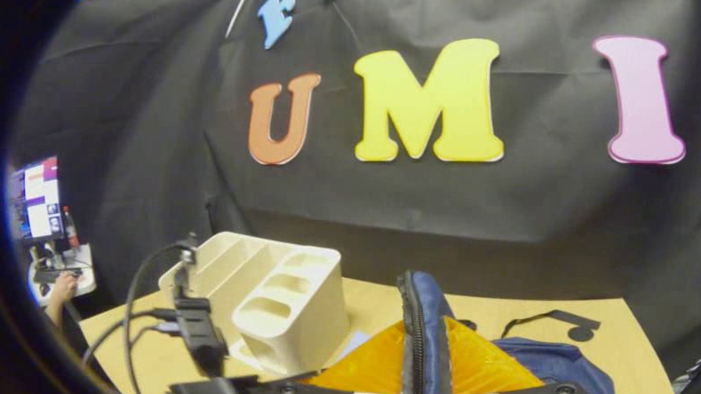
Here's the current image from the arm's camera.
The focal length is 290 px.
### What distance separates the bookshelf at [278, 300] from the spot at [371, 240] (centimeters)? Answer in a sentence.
The 3D distance between the bookshelf at [278, 300] and the spot at [371, 240] comes to 33.3 centimeters.

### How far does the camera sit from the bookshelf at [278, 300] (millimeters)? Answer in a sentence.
The depth of the bookshelf at [278, 300] is 413 millimeters.

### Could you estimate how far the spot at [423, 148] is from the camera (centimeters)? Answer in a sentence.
The spot at [423, 148] lies at roughly 60.2 centimeters from the camera.

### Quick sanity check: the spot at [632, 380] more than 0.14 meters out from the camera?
Yes.

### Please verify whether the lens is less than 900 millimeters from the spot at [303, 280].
Yes.

